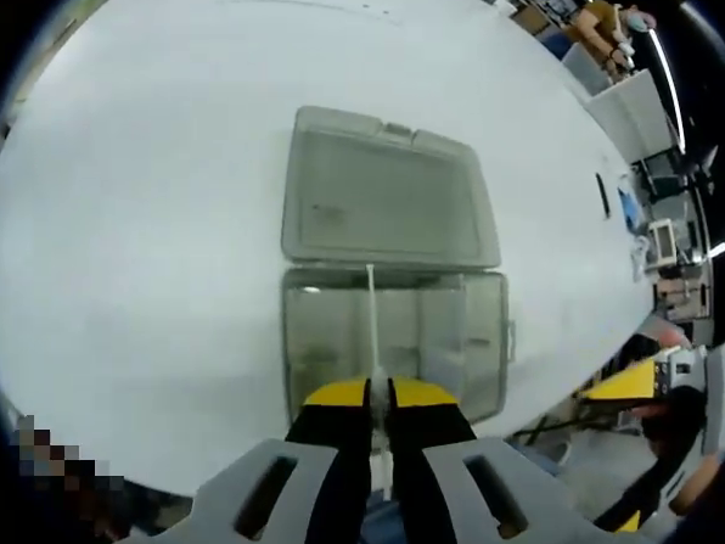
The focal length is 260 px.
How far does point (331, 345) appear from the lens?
179 millimetres

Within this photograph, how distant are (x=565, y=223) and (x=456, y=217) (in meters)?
0.253

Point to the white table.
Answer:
(134, 228)

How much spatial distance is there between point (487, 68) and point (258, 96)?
38.2cm

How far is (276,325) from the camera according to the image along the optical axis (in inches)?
6.63

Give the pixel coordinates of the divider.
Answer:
(371, 319)

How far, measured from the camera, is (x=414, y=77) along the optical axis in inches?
9.37

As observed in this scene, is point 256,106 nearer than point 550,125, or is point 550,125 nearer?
point 256,106

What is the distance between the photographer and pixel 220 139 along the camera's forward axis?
0.543 feet

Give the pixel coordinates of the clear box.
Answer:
(395, 349)

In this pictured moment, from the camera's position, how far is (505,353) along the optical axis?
0.574ft

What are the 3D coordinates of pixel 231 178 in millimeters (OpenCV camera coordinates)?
(-99, -69, 167)

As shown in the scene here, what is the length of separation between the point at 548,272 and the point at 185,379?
0.396 metres

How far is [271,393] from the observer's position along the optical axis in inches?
6.34

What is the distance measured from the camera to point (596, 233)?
35.9cm

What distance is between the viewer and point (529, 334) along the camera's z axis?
0.249 meters

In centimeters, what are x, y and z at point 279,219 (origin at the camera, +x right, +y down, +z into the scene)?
(-6.0, -3.7, 17.7)

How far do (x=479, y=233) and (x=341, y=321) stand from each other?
0.444 feet

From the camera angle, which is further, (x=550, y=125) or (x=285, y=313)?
(x=550, y=125)
